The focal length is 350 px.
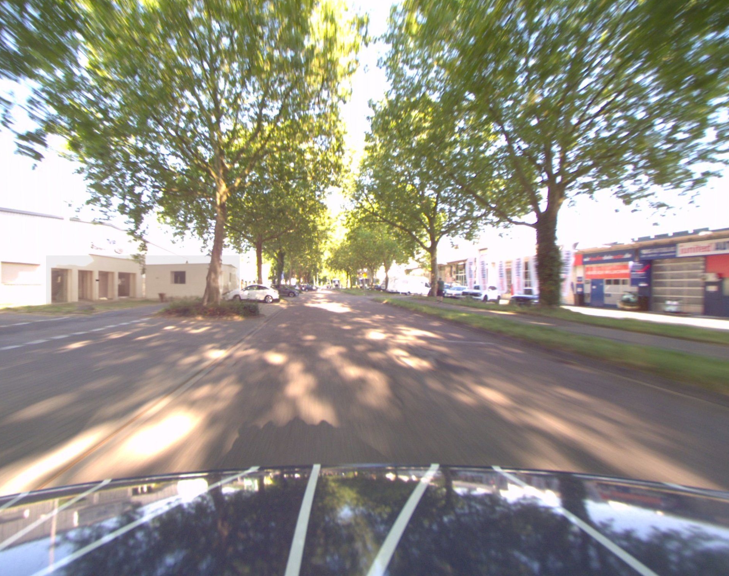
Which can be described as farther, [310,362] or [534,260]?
[534,260]

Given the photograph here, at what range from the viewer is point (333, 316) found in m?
22.2

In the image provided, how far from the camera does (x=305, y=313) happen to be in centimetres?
1889

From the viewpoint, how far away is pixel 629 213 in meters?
18.3

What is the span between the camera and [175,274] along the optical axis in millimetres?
41074

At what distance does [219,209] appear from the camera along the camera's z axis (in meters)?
15.2

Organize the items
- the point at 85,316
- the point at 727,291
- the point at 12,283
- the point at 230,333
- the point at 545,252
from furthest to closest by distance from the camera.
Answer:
the point at 727,291 > the point at 12,283 > the point at 545,252 > the point at 85,316 > the point at 230,333

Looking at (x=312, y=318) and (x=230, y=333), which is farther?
(x=312, y=318)

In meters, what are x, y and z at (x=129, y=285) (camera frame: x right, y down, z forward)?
(-22.56, -0.20, 30.39)

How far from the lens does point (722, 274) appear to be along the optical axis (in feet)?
80.8

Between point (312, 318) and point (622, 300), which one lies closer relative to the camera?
point (312, 318)

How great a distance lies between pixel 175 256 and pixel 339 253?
31.3 metres

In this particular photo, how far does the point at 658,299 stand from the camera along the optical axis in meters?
28.8

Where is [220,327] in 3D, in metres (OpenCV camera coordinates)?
(-5.48, 1.48, 12.36)

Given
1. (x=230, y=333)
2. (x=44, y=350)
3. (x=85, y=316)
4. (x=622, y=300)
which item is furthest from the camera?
(x=622, y=300)

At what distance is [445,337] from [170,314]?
11.0 metres

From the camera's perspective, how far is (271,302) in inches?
1020

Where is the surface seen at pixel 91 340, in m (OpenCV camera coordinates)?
(-7.59, 1.45, 8.65)

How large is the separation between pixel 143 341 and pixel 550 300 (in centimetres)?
1573

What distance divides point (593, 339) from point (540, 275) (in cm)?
514

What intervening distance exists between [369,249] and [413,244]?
13.1 metres

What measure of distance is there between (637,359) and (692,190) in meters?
11.2

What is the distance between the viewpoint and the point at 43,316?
12090mm
